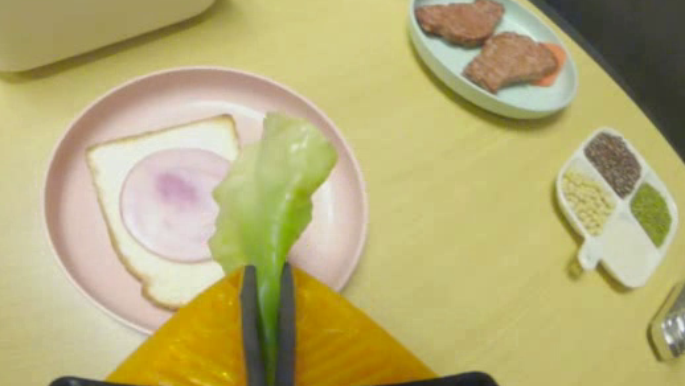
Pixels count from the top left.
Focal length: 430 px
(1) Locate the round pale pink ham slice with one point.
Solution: (167,205)
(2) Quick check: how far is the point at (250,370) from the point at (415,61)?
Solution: Roughly 37.0 cm.
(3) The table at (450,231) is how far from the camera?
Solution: Maybe 32.5 cm.
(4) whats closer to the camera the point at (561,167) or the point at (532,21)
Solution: That would be the point at (561,167).
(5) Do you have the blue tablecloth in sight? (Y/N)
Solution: N
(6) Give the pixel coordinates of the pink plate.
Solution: (80,231)
